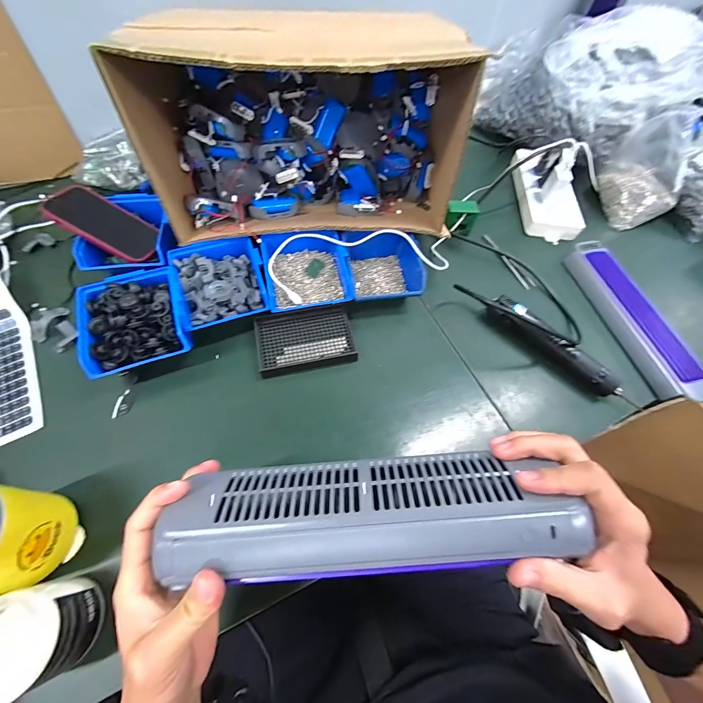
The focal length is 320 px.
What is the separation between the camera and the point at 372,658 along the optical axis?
1.187 feet

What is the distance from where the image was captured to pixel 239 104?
505 millimetres

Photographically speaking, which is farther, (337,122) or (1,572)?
(337,122)

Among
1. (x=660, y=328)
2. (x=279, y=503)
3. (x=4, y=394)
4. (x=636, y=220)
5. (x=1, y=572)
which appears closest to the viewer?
(x=279, y=503)

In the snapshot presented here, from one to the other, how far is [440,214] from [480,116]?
0.474 metres

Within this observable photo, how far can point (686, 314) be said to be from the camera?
62.3 centimetres

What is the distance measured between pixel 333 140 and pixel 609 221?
57.7 cm

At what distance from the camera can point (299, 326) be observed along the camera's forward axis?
0.475 m

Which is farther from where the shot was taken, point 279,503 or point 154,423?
point 154,423

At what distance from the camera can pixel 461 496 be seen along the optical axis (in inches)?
9.02

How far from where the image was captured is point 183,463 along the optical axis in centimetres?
41.8

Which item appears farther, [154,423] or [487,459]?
[154,423]

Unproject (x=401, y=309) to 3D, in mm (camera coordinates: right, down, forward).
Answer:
(80, -68, 513)

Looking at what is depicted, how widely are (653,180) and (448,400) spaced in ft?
2.170

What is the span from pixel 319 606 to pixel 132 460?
12.29 inches

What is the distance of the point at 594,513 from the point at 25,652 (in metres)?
0.450

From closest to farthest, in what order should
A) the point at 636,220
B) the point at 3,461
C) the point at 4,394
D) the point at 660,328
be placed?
the point at 3,461, the point at 4,394, the point at 660,328, the point at 636,220

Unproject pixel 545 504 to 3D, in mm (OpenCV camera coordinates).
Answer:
(135, 106, 222)

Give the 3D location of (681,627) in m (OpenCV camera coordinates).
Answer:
(0.246, 0.206, 0.238)

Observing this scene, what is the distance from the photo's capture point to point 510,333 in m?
0.489

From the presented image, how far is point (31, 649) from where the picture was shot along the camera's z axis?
0.257m

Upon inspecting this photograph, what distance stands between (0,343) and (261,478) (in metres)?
0.482

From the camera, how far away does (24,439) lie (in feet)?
1.283
